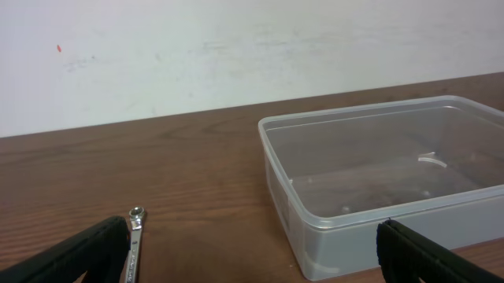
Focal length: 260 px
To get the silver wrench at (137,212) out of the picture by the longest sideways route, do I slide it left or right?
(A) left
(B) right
(B) right
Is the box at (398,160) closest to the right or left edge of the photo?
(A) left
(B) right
(B) right
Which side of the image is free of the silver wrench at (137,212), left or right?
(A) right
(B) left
(A) right
